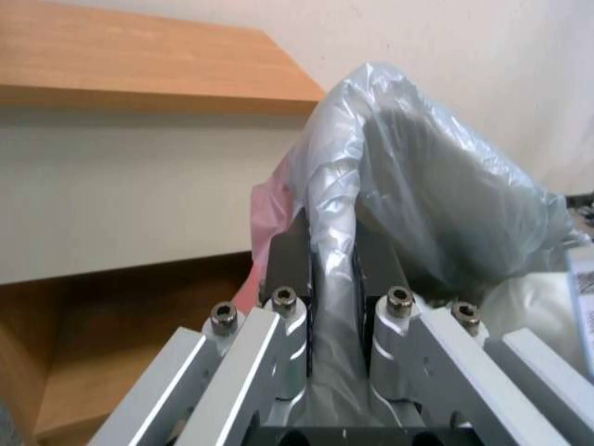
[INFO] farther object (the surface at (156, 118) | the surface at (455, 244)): The surface at (156, 118)
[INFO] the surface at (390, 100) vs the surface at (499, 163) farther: The surface at (499, 163)
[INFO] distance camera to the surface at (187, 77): 12 in
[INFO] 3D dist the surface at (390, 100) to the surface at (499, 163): 3 in
